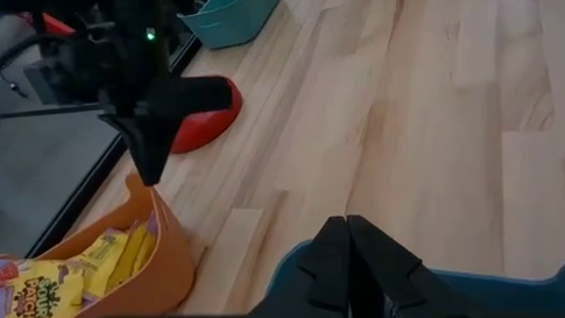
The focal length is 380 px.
(1) Which is farther away in this picture, the point at [107, 111] or the point at [553, 40]?
Solution: The point at [553, 40].
(2) Can you tell if the point at [26, 169] is closer to the camera than the point at [100, 96]? Write 1 for yes and 0 for no.
Solution: 0
(3) what is distance of the point at [508, 310] to the camera
Solution: 0.235 m.
(4) Work out how far the point at [100, 96] is from the point at [553, 40].
Solution: 0.475 m.
(5) I need the actual distance from the point at [190, 253] to the point at [234, 50], not the on-screen one.
Solution: 0.419 m.
(6) Which object lies further away from the lens, the point at [190, 253] or the point at [234, 50]?
Solution: The point at [234, 50].
(7) dist the point at [508, 310] to the point at [107, 111]?
Solution: 0.355 m.
